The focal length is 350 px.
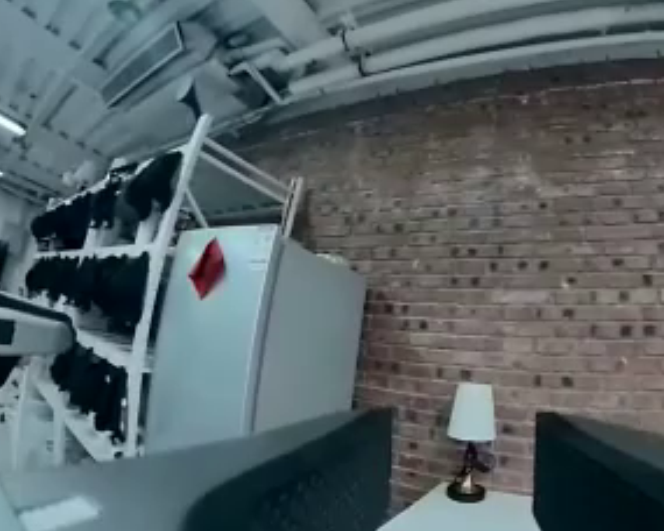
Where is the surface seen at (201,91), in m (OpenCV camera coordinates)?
(-0.857, -1.038, 2.127)

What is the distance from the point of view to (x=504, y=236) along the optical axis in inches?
46.83

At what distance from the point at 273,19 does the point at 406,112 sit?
830 mm

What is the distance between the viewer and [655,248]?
2.722 feet

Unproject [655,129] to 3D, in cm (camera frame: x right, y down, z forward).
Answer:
(117.2, -52.2, 88.1)

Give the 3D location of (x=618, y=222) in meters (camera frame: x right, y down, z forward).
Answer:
(0.964, -0.142, 0.928)

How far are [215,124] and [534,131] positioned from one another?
6.763 ft

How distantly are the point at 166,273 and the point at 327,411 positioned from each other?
77.6 cm

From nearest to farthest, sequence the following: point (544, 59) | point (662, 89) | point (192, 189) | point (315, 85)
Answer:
point (662, 89) < point (544, 59) < point (315, 85) < point (192, 189)

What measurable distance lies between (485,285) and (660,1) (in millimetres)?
1435

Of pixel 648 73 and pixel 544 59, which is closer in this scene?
pixel 648 73

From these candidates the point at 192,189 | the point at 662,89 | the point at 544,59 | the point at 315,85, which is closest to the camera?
the point at 662,89

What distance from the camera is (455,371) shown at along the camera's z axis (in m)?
1.195

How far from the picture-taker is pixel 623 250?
2.961 ft

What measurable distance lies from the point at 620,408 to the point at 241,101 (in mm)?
2468

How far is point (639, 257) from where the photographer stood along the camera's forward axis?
862 millimetres

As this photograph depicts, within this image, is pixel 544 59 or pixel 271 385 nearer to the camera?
pixel 271 385

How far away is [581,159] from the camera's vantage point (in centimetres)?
105.5

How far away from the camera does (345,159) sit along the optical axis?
1.797 metres

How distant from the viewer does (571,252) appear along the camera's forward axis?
1017 mm

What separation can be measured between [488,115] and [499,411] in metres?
1.224

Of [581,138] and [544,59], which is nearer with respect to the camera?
[581,138]

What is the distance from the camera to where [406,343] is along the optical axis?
1.340 m
